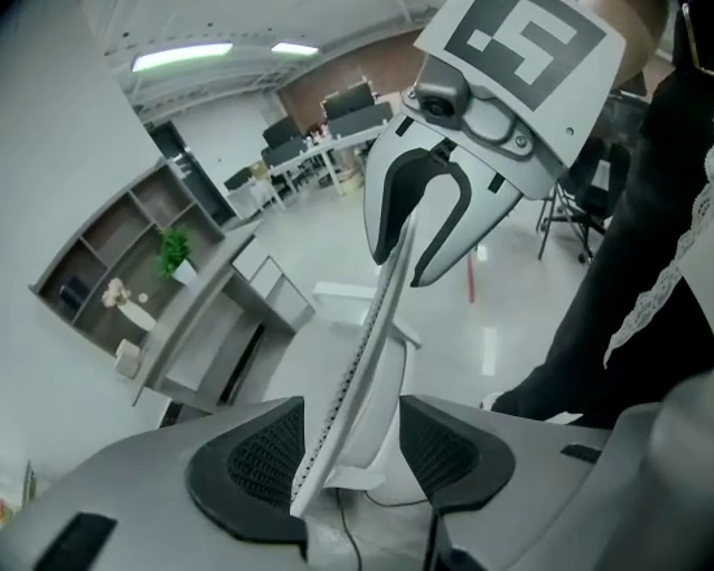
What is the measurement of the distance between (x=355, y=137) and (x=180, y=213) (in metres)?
2.182

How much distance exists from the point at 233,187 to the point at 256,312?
349.4cm

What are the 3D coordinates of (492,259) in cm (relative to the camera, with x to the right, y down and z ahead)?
(88.1, -18.1, 114.7)

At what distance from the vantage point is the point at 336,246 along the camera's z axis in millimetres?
1954

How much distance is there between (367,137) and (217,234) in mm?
2106

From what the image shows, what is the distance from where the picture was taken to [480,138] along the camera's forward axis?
0.088m

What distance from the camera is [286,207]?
11.574ft

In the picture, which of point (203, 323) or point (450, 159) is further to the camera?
point (203, 323)

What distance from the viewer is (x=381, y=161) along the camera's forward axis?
12.7 centimetres

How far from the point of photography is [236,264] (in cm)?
83.4

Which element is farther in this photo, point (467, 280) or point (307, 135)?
point (307, 135)

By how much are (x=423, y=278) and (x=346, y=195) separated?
9.952ft

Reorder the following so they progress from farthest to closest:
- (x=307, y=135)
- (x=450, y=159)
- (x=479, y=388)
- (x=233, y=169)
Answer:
(x=233, y=169) → (x=307, y=135) → (x=479, y=388) → (x=450, y=159)

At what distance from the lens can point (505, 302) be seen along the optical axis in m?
0.929

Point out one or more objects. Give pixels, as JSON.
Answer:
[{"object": "backrest", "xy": [372, 347]}]

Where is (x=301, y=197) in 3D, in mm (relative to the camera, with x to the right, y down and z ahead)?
(-1094, -1774, 3665)

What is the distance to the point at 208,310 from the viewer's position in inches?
39.93

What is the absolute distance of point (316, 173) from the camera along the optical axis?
417.1 centimetres
